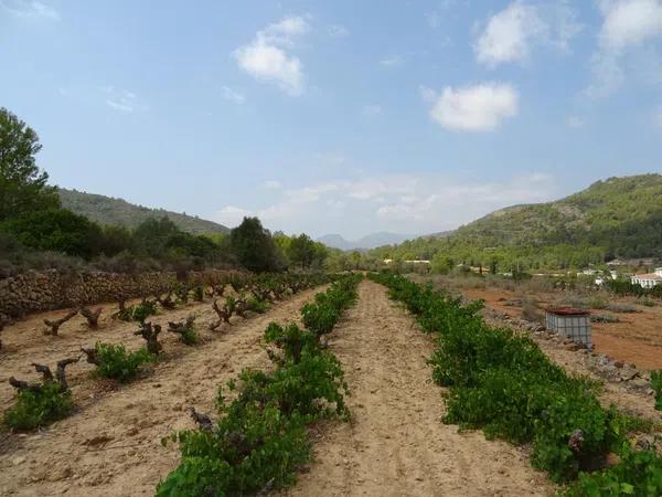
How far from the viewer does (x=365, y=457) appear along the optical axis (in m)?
4.35

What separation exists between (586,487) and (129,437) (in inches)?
159

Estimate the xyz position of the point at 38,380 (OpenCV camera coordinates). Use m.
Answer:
(-4.12, 1.85, 6.75)

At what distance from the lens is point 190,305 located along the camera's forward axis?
16922 mm

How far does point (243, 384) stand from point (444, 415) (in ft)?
8.40

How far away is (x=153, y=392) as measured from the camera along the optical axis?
6320mm

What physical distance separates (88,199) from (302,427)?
77.6 meters

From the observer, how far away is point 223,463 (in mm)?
3277

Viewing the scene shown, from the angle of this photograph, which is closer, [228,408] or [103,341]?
[228,408]

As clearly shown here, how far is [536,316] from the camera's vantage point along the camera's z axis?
19.4 m

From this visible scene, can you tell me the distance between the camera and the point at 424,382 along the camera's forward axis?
7.10 meters

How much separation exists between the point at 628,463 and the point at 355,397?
376 centimetres

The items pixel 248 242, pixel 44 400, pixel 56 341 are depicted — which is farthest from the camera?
pixel 248 242

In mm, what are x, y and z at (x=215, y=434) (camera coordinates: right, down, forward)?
(-958, 1544, 3988)

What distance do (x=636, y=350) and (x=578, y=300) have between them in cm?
1746

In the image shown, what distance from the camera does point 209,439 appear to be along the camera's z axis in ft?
11.9

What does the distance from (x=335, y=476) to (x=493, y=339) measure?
3578 millimetres

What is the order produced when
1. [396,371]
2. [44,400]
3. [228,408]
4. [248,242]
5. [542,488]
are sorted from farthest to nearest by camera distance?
[248,242] > [396,371] > [44,400] > [228,408] > [542,488]

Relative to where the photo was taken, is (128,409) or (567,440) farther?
(128,409)

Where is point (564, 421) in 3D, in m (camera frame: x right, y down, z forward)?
(1.90, 1.41, 3.91)

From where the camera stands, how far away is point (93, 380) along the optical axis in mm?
6820

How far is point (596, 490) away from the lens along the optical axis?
267 cm

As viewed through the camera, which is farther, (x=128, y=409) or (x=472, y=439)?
(x=128, y=409)
